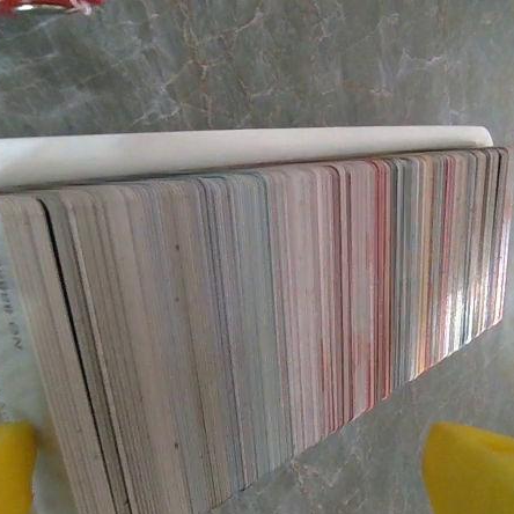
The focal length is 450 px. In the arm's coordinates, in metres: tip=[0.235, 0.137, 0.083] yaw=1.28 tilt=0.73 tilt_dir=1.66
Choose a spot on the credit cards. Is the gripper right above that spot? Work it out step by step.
Credit cards: at (261, 335)
Spot straight below the gripper: (190, 415)
Offset right in the image ≈ 0.022 m
Offset up in the image ≈ 0.015 m
Image right, in the arm's axes = (cos(yaw), sin(yaw)) = (cos(1.28), sin(1.28)) = (0.287, 0.958)
Image up, in the arm's axes = (-sin(yaw), cos(yaw)) = (-0.958, 0.287)
Move = offset right × image right + offset up × image up = 0.022 × (0.287, 0.958) + 0.015 × (-0.958, 0.287) = (-0.008, 0.025) m
Target = tip + move = (0.235, 0.137) + (-0.008, 0.025) = (0.227, 0.162) m
Distance to move = √((-0.008)² + 0.025²) = 0.026 m
Lined up (within 0.02 m)? 0.026 ≥ 0.02, so no
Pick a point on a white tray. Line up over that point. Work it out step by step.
White tray: at (145, 156)
Spot straight below the gripper: (190, 415)
Offset right in the image ≈ -0.002 m
Offset up in the image ≈ 0.059 m
Image right, in the arm's axes = (cos(yaw), sin(yaw)) = (cos(1.28), sin(1.28)) = (0.287, 0.958)
Image up, in the arm's axes = (-sin(yaw), cos(yaw)) = (-0.958, 0.287)
Move = offset right × image right + offset up × image up = -0.002 × (0.287, 0.958) + 0.059 × (-0.958, 0.287) = (-0.057, 0.015) m
Target = tip + move = (0.235, 0.137) + (-0.057, 0.015) = (0.178, 0.152) m
Distance to move = √((-0.057)² + 0.015²) = 0.059 m
Lined up already (within 0.02 m)? 0.059 ≥ 0.02, so no
